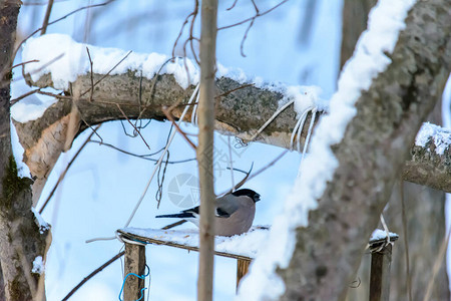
Question: Is it more than 30 centimeters from the camera to pixel column 387, row 15?
[1] Yes
[2] No
Answer: 1

Question: How far would I have to move to get from the wooden plank at column 175, row 245 to the bird at column 227, row 213 in a straight line?
[1] 10.9 centimeters
[2] 5.6 centimeters
Answer: 1

Question: Can you tell me which is farther away, pixel column 7, row 57 or pixel column 317, row 185?
[1] pixel column 317, row 185
[2] pixel column 7, row 57
Answer: 2

Question: I'd like to know the distance between pixel column 52, row 153 and pixel column 317, row 185.
[1] 14.8 centimeters
[2] 32.4 centimeters
[3] 71.0 centimeters
Answer: 3

Question: How far does the camera sit from the wooden plank at column 175, row 245?
[1] 159.4 centimeters
[2] 74.2 centimeters
[3] 108.7 centimeters
Answer: 3

Question: If I'm looking through this camera, how far away is the bird at column 227, row 213?
[1] 117.0 centimeters
[2] 83.4 centimeters
[3] 164.2 centimeters
Answer: 1

Question: I want to know how far pixel column 52, row 153 is from the camera.
[1] 89.2 centimeters
[2] 137.6 centimeters
Answer: 2

Question: Judging from the image, how far is pixel column 7, row 57 from pixel column 387, row 15?
[1] 77.5 centimeters
[2] 35.0 centimeters
[3] 52.1 centimeters
[4] 23.5 centimeters
Answer: 3

